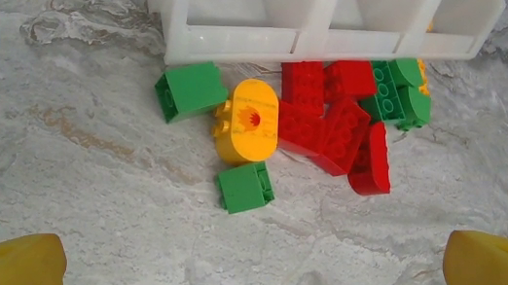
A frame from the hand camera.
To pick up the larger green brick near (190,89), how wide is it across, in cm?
Maybe 3.4cm.
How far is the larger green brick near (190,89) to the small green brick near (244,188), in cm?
Straight line: 8.0cm.
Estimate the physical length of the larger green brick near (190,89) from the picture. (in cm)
It's 4.9cm long.
